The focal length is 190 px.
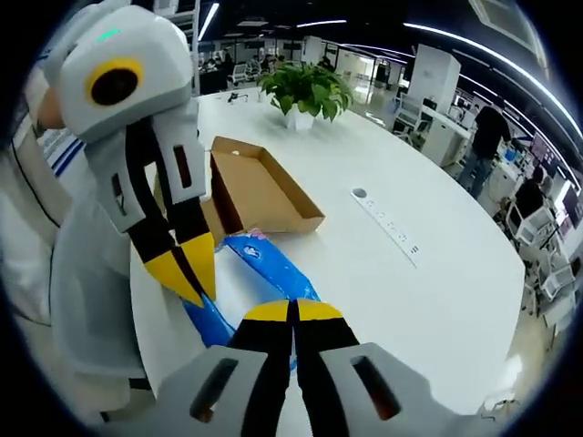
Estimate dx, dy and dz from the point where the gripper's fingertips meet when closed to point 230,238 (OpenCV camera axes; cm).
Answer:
(-6.4, -3.6, 3.2)

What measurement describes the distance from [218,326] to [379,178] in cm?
58.9

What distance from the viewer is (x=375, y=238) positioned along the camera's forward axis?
39.5cm

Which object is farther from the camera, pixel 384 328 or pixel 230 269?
pixel 384 328

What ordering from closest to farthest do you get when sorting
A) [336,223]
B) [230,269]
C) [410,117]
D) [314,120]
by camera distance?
1. [230,269]
2. [336,223]
3. [314,120]
4. [410,117]

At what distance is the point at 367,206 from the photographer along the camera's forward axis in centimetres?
46.5

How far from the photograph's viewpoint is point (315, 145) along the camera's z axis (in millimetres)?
677

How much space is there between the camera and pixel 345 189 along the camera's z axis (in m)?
0.504

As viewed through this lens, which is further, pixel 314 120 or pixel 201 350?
pixel 314 120

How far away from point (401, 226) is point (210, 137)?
0.744 meters

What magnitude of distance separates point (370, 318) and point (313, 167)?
438mm

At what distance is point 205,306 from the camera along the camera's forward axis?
0.108m

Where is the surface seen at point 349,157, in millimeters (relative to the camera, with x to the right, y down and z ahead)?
(203, -207, 638)

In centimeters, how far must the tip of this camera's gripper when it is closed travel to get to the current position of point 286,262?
3.4

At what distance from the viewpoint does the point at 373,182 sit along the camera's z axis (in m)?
0.542

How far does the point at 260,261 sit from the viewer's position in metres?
0.148

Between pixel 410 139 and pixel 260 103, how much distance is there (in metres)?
2.856

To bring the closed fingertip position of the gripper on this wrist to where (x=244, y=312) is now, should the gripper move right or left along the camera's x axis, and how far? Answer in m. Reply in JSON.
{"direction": "left", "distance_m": 0.046}

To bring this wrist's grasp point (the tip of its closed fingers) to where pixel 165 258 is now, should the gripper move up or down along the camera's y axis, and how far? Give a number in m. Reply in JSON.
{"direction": "up", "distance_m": 0.031}

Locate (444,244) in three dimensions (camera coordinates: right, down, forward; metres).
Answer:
(0.409, 0.078, 0.390)

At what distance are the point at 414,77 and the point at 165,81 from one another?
19.606 feet

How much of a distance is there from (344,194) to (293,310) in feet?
1.400

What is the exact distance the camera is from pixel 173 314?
0.819 feet

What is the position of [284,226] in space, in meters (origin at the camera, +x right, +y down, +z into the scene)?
(-0.012, 0.018, 0.317)

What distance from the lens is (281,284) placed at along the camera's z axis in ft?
0.443

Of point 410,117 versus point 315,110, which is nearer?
point 315,110

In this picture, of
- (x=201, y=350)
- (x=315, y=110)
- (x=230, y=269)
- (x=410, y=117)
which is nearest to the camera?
(x=230, y=269)
